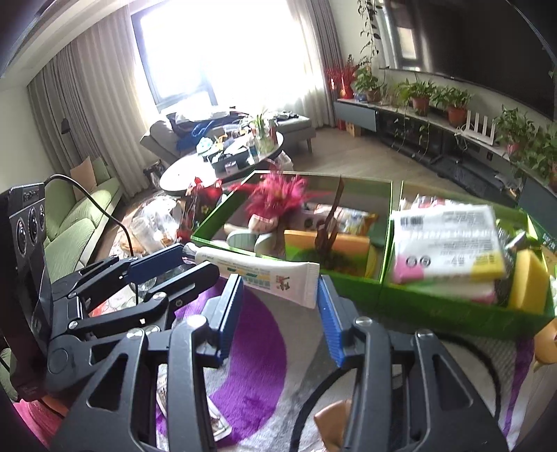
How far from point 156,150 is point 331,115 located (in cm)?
200.3

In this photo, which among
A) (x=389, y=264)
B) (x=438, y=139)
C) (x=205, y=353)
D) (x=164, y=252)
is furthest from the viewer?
(x=438, y=139)

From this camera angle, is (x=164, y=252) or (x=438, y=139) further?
(x=438, y=139)

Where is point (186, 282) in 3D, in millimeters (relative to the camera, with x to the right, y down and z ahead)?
(-57, 34, 118)

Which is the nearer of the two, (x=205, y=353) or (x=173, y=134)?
(x=205, y=353)

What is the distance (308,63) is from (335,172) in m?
1.551

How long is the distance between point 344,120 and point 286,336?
2.525 metres

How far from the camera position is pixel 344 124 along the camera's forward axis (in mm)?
2254

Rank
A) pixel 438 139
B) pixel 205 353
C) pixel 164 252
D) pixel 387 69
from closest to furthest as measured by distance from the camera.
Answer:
pixel 205 353
pixel 164 252
pixel 438 139
pixel 387 69

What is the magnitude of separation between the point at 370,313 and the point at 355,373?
0.077 m

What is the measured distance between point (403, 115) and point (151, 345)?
1.846 m

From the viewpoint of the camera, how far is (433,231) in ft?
0.624

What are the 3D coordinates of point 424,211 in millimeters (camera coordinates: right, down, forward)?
(170, -18, 210)

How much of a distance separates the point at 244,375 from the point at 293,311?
0.341ft

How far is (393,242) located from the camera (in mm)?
218

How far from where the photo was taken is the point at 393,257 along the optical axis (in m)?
0.207

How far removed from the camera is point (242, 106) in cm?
167.4

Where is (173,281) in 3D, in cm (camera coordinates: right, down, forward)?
(-6.4, 3.3, 11.4)

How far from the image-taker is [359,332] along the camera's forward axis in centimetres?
7.1

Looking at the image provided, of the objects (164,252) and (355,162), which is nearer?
(164,252)

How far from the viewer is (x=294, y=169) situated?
1729mm

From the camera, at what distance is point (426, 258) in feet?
0.593

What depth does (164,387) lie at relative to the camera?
0.178m
